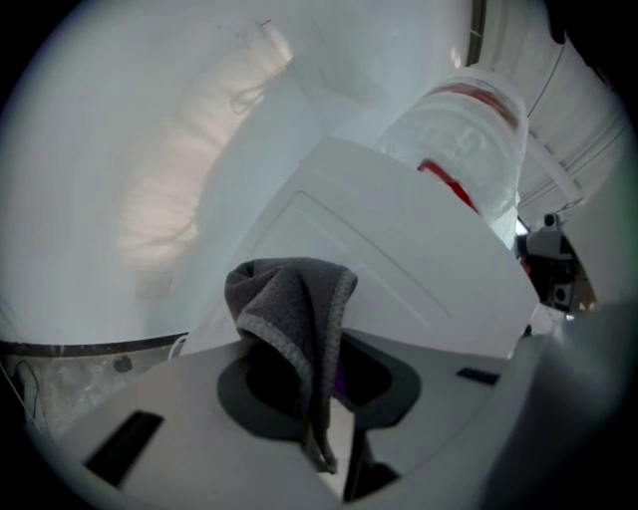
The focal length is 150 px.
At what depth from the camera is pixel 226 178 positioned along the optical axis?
260 millimetres

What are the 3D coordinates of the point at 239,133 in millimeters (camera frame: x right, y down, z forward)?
(-146, -221, 214)

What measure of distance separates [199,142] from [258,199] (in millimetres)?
187

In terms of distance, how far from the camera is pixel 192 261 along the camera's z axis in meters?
0.318

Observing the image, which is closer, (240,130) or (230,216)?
(240,130)

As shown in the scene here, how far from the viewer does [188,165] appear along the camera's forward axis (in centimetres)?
19.0

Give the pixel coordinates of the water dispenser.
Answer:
[399, 279]

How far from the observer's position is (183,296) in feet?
1.151

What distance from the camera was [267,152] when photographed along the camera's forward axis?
0.279 meters

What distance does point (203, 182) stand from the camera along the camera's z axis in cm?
23.1

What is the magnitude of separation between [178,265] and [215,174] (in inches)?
9.38

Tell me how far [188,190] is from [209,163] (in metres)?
0.064

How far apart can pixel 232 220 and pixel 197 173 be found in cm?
14.2

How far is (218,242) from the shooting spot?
13.66 inches

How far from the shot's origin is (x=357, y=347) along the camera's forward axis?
7.2cm

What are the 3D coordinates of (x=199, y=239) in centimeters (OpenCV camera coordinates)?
(-28.1, -3.4, 30.0)

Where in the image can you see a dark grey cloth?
(294, 309)

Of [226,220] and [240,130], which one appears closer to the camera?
[240,130]
